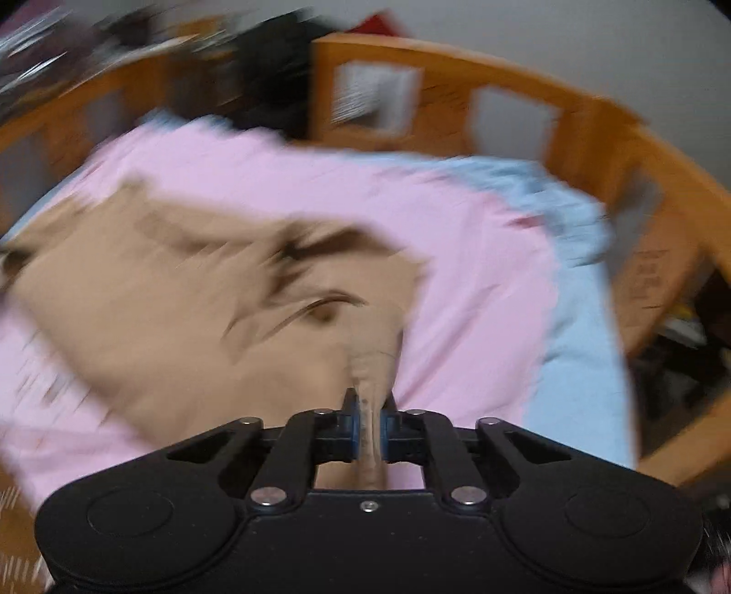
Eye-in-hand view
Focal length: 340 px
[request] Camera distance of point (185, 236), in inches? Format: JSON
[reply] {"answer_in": 12.9}
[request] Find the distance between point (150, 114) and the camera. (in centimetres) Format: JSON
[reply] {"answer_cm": 61.9}
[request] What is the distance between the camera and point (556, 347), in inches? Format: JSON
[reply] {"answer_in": 12.3}
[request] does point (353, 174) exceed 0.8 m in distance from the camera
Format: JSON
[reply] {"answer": false}
